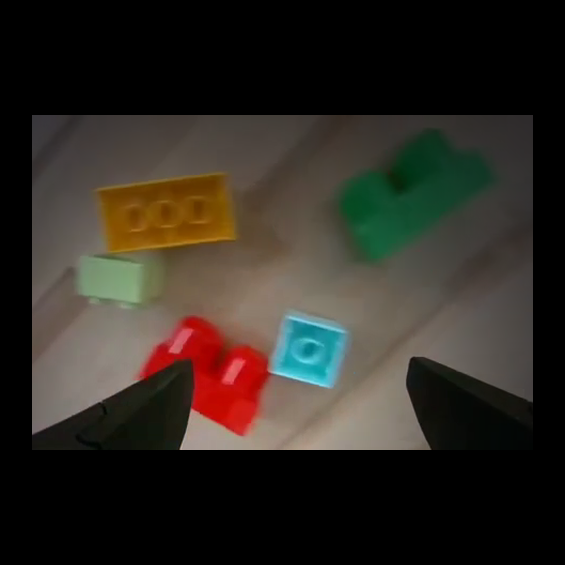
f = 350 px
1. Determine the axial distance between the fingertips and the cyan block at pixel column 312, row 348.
6.6 centimeters
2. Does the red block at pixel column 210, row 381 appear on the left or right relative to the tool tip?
Left
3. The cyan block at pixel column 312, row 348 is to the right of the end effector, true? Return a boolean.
True
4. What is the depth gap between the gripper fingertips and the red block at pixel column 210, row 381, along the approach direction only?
5.6 centimeters
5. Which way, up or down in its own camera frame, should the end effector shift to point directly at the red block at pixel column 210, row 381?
Down
